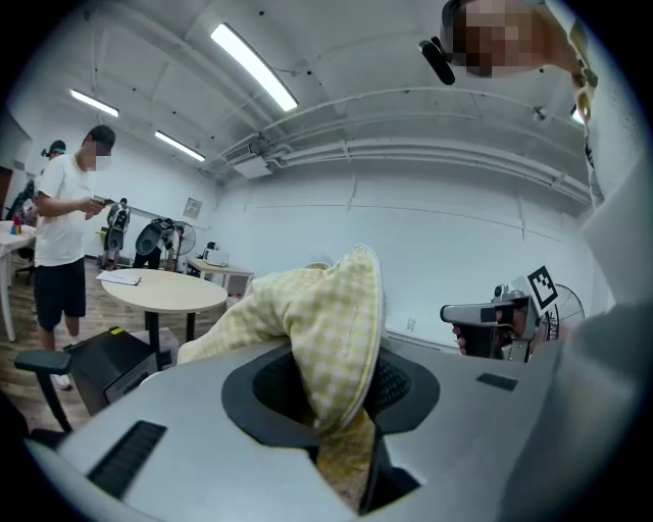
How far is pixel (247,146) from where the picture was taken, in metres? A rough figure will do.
Roughly 2.63 m
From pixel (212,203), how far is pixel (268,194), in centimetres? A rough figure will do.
Roughly 310 cm
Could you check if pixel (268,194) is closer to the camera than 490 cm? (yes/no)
Yes
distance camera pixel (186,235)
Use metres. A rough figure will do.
Roughly 3.38 m
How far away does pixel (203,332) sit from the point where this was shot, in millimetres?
Roughly 1745 mm
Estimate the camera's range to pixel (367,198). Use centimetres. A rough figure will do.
Roughly 244 cm
